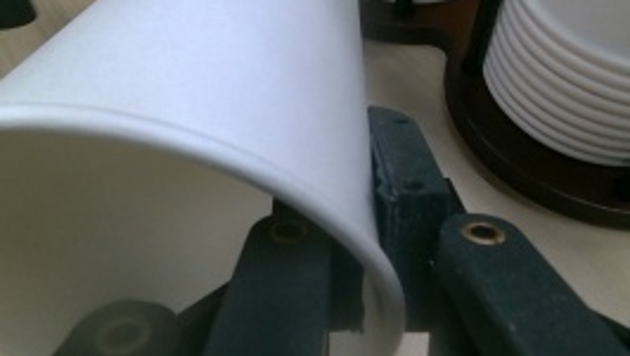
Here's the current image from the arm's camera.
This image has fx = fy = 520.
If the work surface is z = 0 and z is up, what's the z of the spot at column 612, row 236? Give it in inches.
roughly 0.0 in

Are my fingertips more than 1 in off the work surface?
yes

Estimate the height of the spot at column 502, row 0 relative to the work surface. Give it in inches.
roughly 1.8 in

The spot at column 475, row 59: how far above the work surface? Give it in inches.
roughly 0.7 in

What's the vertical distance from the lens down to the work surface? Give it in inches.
roughly 6.2 in

